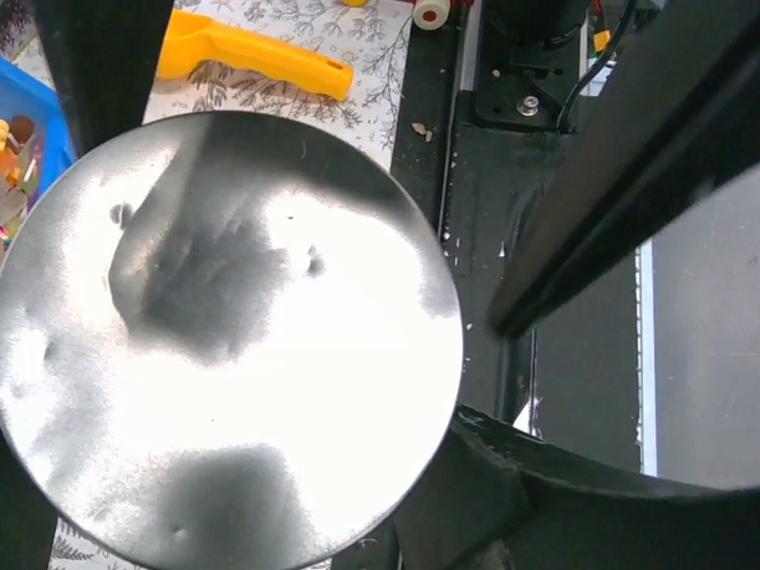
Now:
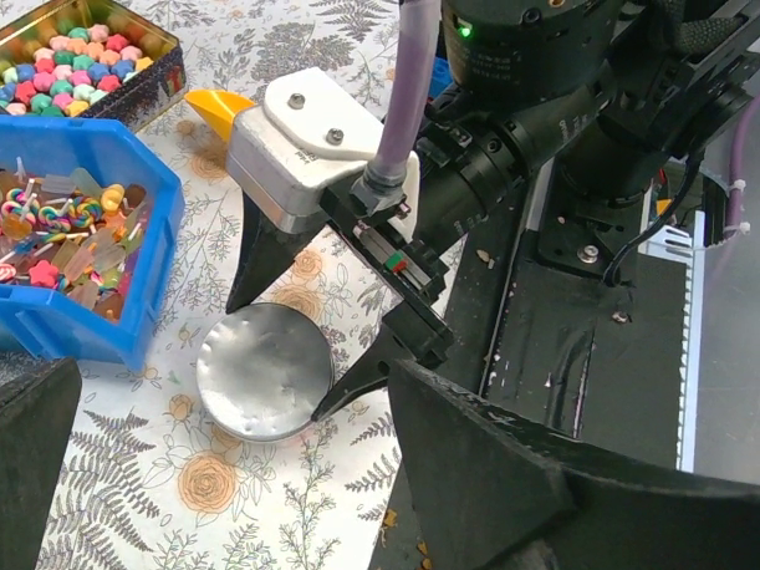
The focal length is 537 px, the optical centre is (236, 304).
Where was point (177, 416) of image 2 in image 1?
hidden
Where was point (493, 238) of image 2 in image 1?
[427, 107]
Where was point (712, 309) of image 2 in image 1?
hidden
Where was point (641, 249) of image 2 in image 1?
[583, 91]
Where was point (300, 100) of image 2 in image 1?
moved
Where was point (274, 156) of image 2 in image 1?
moved
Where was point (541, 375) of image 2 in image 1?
[494, 245]
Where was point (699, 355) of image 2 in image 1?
hidden
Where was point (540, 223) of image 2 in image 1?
[474, 81]
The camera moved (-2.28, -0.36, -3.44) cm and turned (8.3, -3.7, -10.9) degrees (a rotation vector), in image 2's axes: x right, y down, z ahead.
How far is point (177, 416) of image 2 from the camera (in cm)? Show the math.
Same point in image 1: hidden, so can't triangulate
Depth ≈ 38.4 cm
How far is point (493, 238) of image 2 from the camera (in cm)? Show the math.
Same point in image 1: (427, 107)
Lens distortion: small
Corrected for the turn = (427, 107) rotated by (-8.3, 3.7, 10.9) degrees = (486, 229)
Disparity in y = 229 - 238 = -9 px, too small to triangulate
Depth ≈ 45.5 cm
